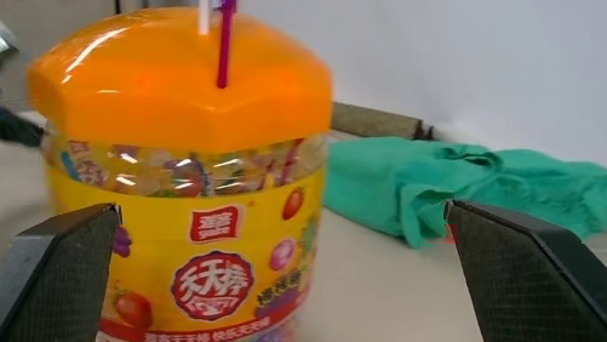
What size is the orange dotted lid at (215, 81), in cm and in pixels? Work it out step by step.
Real span: about 12.1 cm
Opposite edges: (31, 67), (330, 90)
Span in pixels = sqrt((330 - 31)^2 + (90 - 67)^2) = 300 px
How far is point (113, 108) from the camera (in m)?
0.16
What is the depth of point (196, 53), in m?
0.17
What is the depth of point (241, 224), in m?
0.19
